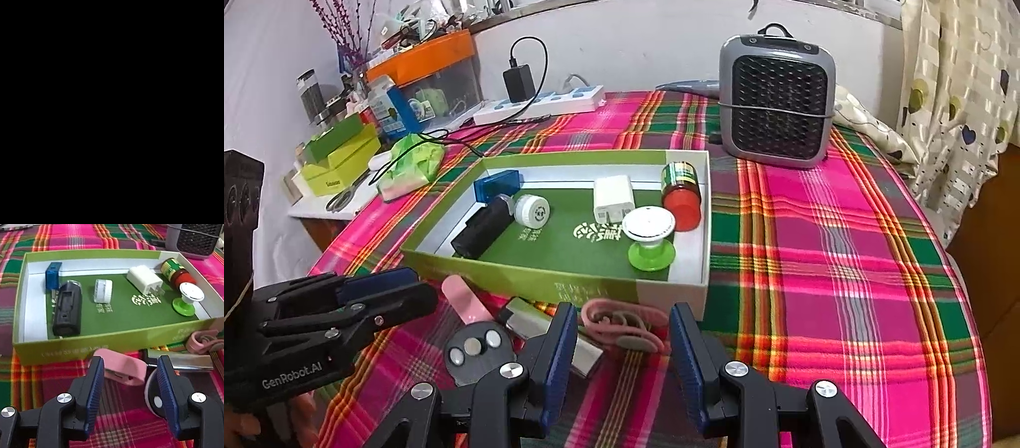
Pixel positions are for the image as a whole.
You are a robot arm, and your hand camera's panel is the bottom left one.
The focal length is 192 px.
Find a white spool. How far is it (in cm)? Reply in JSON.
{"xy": [104, 290], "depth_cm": 21.0}
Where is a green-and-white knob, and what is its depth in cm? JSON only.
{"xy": [187, 298], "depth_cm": 23.0}
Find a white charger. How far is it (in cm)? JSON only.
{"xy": [144, 280], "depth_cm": 24.6}
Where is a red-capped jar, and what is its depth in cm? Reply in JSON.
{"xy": [175, 273], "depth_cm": 26.7}
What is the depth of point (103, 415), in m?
0.139
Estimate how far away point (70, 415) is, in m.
0.072
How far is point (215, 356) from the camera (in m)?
0.205
